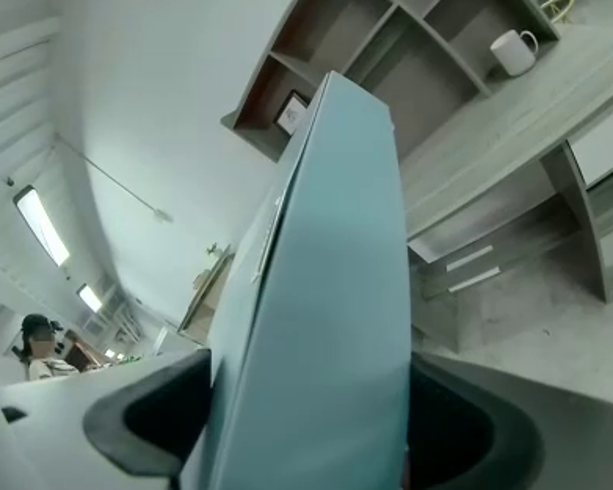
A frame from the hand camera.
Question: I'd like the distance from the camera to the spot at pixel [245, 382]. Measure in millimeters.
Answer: 54 mm.

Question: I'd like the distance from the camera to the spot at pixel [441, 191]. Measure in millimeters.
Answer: 508 mm.

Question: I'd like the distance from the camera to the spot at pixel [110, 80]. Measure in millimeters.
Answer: 909 mm.

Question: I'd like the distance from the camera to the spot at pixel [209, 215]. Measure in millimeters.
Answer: 1479 mm.

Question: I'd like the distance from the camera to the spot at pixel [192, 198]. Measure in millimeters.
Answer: 1406 mm.

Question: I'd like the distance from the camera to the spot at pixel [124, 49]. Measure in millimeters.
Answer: 770 mm.

